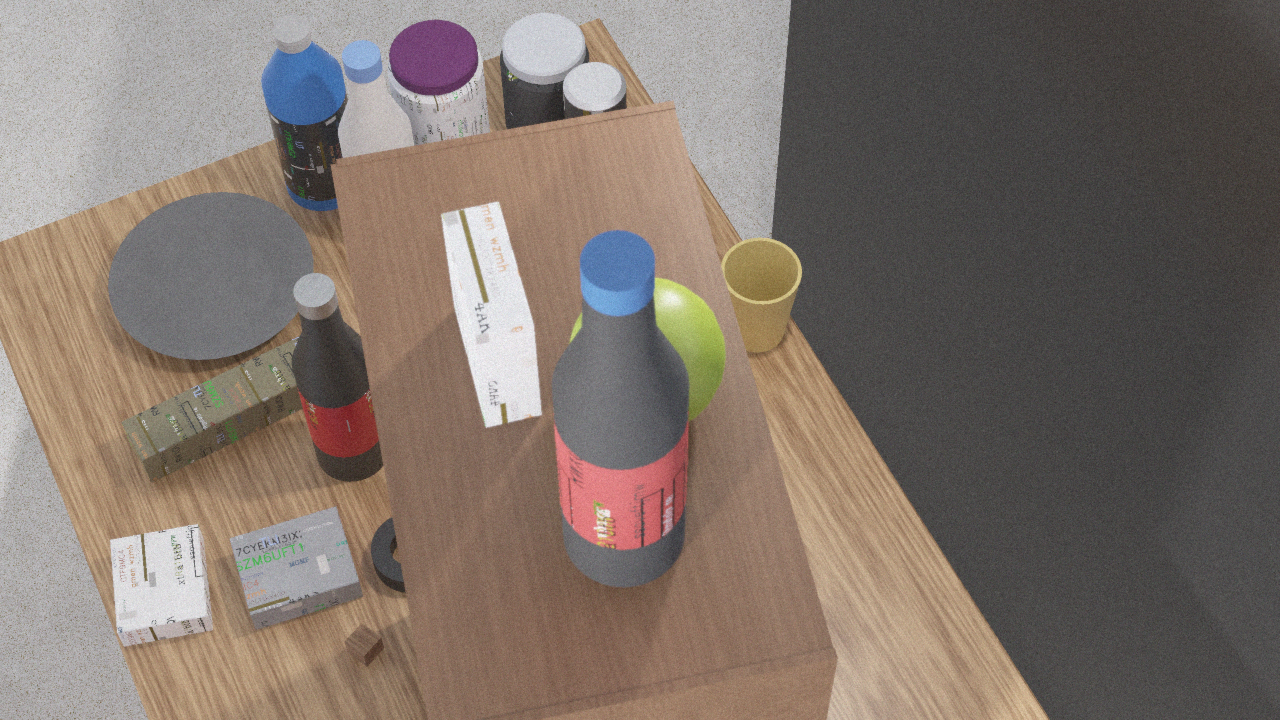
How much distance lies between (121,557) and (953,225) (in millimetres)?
812

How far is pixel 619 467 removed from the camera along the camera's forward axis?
89.9 centimetres

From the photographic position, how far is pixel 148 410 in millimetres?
1665

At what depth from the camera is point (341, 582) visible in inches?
62.70

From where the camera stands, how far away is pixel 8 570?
2.42 meters

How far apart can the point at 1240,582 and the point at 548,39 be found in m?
0.73

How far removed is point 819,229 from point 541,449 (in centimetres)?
125.5

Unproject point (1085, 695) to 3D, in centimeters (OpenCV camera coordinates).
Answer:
(44.6, 33.6, 206.6)

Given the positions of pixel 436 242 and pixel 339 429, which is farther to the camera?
pixel 339 429

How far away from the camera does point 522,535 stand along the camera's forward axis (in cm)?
101.3

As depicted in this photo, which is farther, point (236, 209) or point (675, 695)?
point (236, 209)

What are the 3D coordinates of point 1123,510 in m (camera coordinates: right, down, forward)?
(0.426, 0.133, 1.818)

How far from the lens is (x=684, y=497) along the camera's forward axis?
3.176 feet

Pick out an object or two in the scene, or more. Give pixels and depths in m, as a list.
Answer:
- cup (761, 281): 1.731 m
- plate (209, 275): 1.778 m

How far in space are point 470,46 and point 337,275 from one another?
0.23m

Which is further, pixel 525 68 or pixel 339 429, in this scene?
pixel 525 68

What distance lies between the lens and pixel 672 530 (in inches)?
38.28

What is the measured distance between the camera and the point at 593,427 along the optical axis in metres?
0.88
